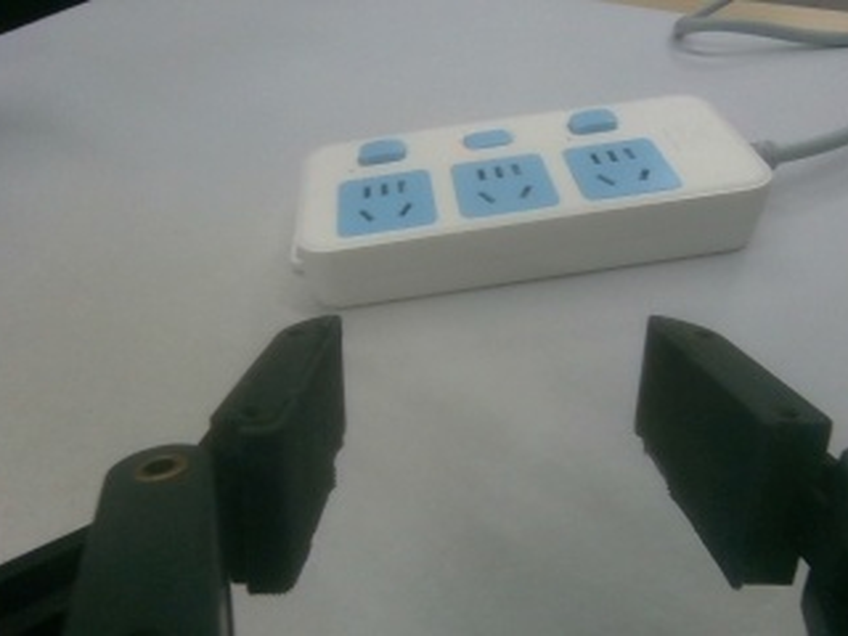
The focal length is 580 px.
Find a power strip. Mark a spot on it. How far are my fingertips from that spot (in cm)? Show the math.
Where the fingertips would meet: pixel (487, 351), depth ≈ 11.2 cm
Power strip: pixel (557, 192), depth ≈ 19.9 cm
Forward = object depth - fingertip depth = 19.9 - 11.2 = 8.7 cm
Right of the fingertips ≈ 3.1 cm
Down from the fingertips ≈ -5.0 cm
Total distance = √(forward² + right² + down²) = √(8.7² + 3.1² + (-5.0)²) = 10.5 cm
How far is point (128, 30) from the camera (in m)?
0.440
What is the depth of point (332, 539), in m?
0.153
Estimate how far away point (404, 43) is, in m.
0.376
